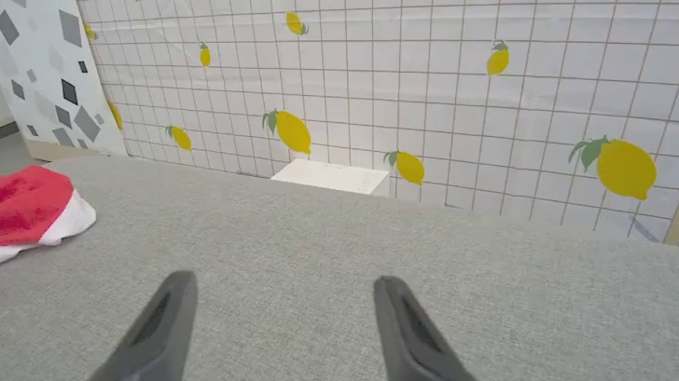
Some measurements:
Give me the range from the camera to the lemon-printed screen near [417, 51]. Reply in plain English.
From the viewpoint of this photo, the lemon-printed screen near [417, 51] is 82.0 centimetres away.
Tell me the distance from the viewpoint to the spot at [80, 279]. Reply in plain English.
The depth of the spot at [80, 279] is 29.4 centimetres.
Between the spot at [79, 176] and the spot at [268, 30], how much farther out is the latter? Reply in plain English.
Along the optical axis, the spot at [268, 30] lies beyond the spot at [79, 176] by 43.7 centimetres.
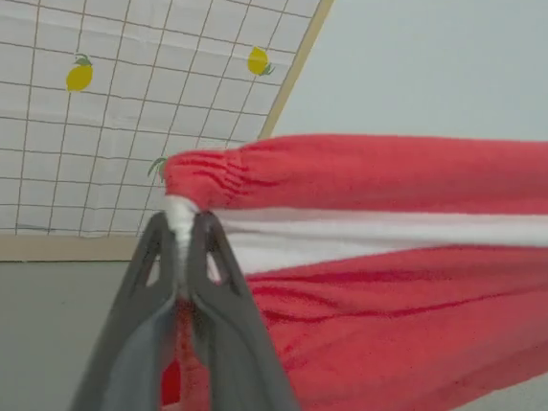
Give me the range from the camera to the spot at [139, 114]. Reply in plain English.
From the viewpoint of this photo, the spot at [139, 114] is 61.7 centimetres away.
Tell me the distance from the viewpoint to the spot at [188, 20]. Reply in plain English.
The depth of the spot at [188, 20] is 55.9 centimetres.
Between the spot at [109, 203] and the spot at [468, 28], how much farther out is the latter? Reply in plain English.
Along the optical axis, the spot at [468, 28] lies beyond the spot at [109, 203] by 32.2 centimetres.
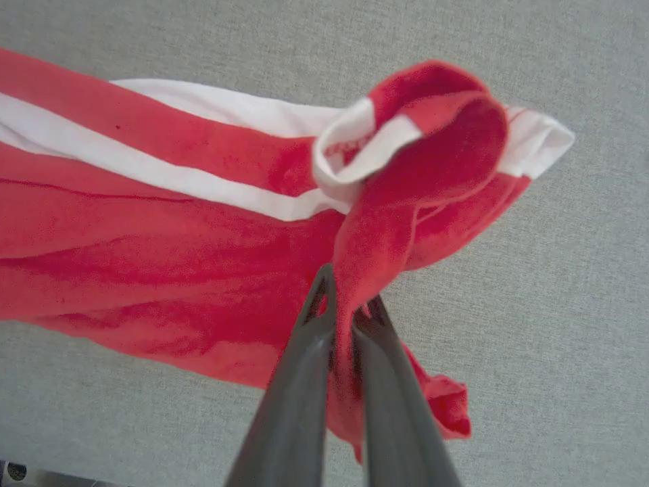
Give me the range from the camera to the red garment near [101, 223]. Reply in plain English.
From the viewpoint of this photo, the red garment near [101, 223] is 15.9 centimetres away.
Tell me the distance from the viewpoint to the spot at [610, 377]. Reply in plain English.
The depth of the spot at [610, 377] is 18.9 centimetres.
